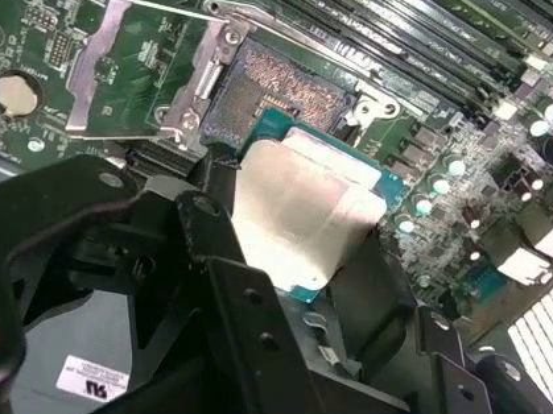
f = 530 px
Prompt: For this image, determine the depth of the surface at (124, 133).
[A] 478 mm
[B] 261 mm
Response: [B]

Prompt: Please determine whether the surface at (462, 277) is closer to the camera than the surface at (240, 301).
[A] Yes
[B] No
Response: [B]

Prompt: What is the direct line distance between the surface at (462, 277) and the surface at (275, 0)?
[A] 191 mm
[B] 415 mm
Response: [A]

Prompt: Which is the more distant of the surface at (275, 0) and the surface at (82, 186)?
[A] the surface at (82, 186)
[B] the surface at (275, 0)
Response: [B]

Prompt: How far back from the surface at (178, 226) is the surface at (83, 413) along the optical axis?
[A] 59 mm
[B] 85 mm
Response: [B]

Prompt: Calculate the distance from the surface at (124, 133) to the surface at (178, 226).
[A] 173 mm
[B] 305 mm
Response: [A]

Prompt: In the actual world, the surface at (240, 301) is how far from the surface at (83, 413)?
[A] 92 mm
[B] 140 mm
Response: [B]

